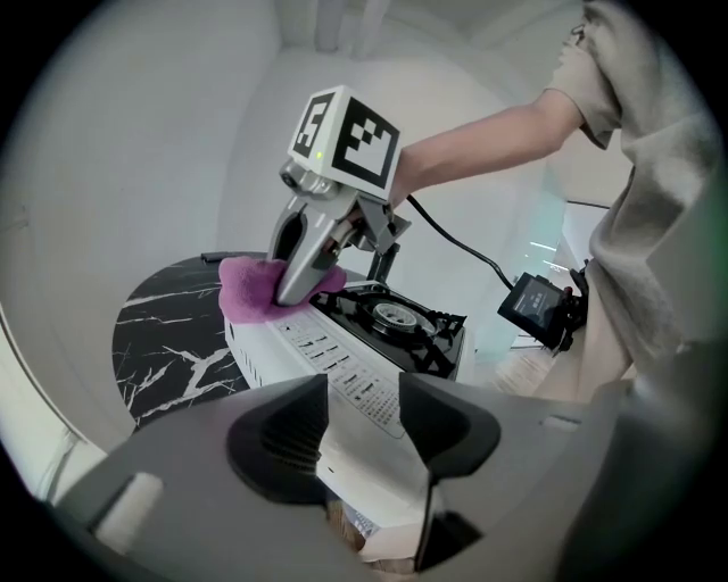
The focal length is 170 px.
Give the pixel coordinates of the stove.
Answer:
(396, 321)

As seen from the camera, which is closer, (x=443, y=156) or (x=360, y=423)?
(x=360, y=423)

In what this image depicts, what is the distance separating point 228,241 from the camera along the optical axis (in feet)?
2.954

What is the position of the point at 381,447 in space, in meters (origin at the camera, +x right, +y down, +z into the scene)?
(0.013, 0.111, 0.096)

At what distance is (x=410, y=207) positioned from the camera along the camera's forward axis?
1.055 meters

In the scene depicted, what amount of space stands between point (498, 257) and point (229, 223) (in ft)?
7.171

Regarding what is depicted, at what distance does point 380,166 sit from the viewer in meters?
0.111

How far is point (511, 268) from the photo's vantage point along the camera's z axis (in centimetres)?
147.1

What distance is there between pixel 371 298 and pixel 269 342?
20.1 cm

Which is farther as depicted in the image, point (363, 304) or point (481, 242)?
point (481, 242)

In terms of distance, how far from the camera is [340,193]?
4.72 inches

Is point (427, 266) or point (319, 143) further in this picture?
point (427, 266)

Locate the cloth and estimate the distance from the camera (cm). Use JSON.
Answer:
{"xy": [245, 289], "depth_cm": 12.7}

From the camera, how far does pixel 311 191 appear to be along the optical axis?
4.88 inches

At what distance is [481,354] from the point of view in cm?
196.0

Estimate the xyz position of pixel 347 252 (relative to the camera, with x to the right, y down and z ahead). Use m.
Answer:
(-0.101, -0.241, 1.077)

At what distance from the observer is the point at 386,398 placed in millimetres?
120

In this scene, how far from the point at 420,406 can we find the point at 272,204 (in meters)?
1.143

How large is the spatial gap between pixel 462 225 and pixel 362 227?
1348mm
